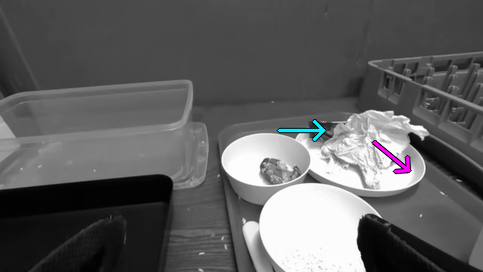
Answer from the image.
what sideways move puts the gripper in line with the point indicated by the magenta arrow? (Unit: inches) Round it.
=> Right 9 in
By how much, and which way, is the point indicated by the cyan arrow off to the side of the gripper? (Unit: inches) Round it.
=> Right 5 in
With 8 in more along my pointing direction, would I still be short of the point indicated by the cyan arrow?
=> Yes
